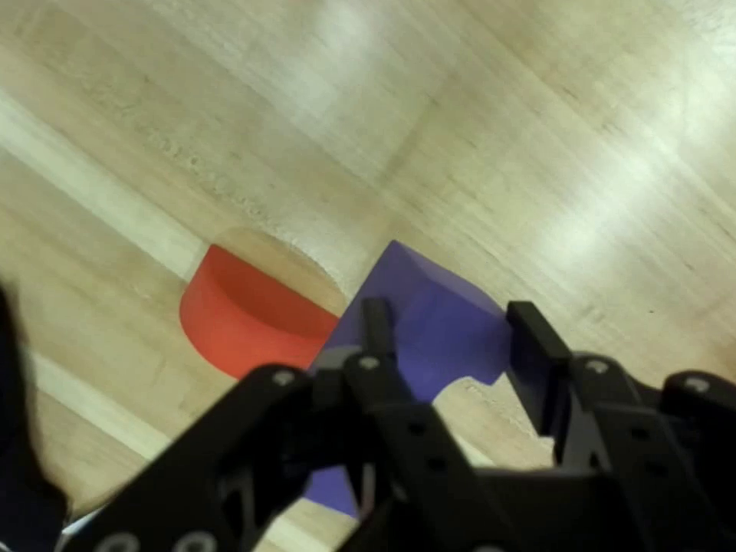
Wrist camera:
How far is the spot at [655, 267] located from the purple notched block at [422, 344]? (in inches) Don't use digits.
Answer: six inches
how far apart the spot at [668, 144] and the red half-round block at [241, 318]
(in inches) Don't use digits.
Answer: eight inches
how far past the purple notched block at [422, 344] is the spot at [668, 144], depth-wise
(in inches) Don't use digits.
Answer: three inches
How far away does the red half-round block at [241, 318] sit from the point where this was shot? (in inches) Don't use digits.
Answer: ten inches
